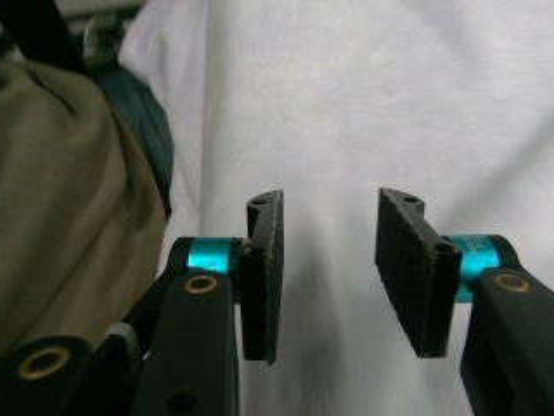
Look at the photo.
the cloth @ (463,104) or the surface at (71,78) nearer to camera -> The cloth @ (463,104).
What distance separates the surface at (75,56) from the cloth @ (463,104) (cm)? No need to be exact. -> 42 centimetres.
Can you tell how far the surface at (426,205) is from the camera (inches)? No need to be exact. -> 5 inches.
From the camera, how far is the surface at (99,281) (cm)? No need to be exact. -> 22 centimetres.
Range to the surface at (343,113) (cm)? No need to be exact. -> 15 centimetres.
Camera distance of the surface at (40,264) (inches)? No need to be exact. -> 8 inches.
